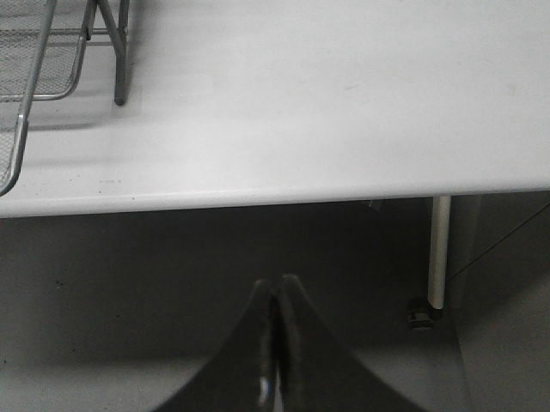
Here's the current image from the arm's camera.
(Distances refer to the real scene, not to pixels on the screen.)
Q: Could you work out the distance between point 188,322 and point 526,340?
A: 73.0 centimetres
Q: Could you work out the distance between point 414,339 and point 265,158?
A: 81.1 centimetres
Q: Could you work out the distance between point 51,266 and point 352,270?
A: 79.7 centimetres
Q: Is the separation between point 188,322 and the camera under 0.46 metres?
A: no
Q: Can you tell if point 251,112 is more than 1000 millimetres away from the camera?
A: no
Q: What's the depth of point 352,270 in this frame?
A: 111.6 centimetres
